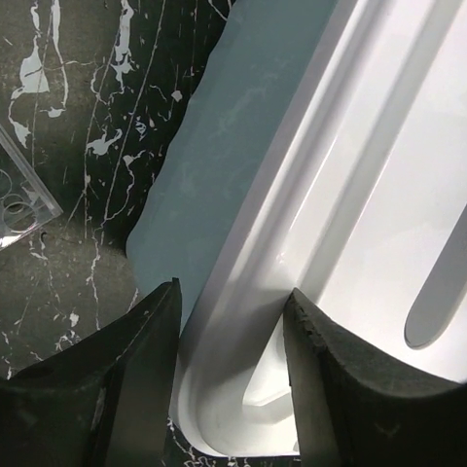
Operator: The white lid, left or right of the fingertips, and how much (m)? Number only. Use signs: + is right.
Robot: +0.044
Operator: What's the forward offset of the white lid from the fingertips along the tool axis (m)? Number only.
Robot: 0.010
